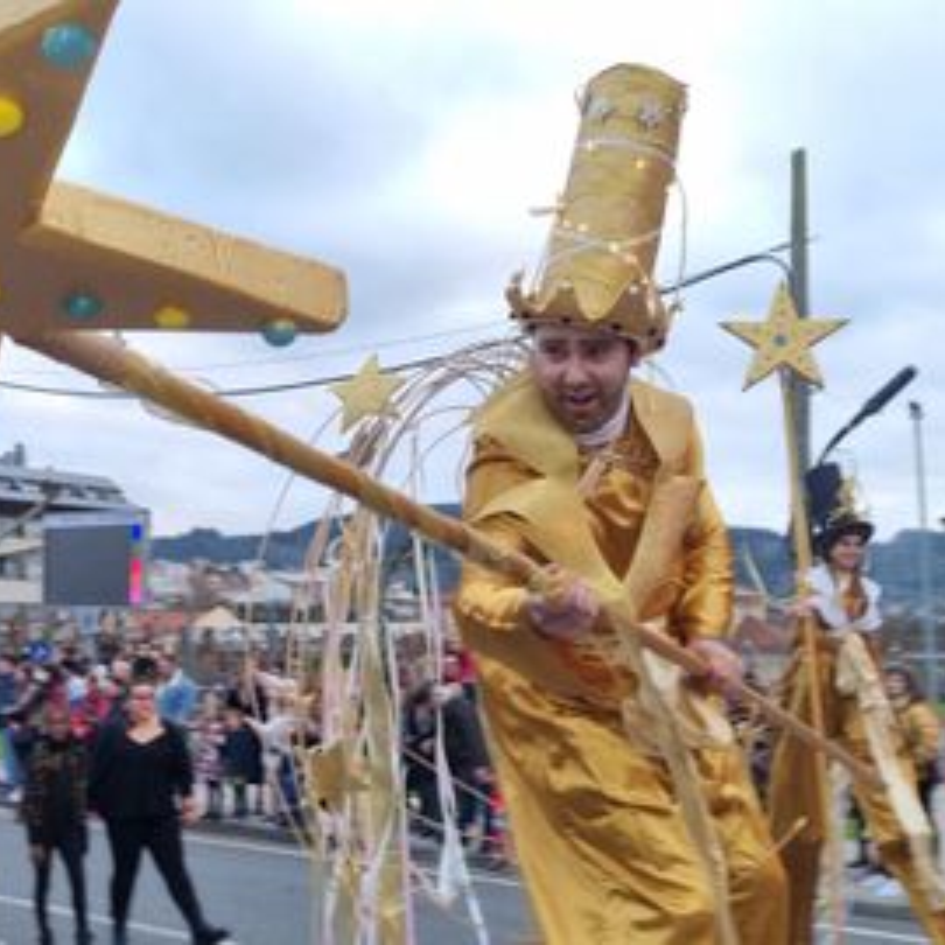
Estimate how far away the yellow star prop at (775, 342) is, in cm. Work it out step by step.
Opposite edges: (719, 323), (847, 323)
Actual span ≈ 36.5 cm
Span in the image = 847 - 719 = 128 px
Focal length ≈ 1630 px
Distance from the camera = focal length × actual span / span in the image = 1630 × 36.5 / 128 = 464.8 cm
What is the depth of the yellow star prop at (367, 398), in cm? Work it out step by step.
Opposite edges: (339, 428), (402, 378)
Actual span ≈ 21.5 cm
Span in the image = √((402 - 339)² + (428 - 378)²) = 80 px
Distance from the camera = focal length × actual span / span in the image = 1630 × 21.5 / 80 = 438.1 cm
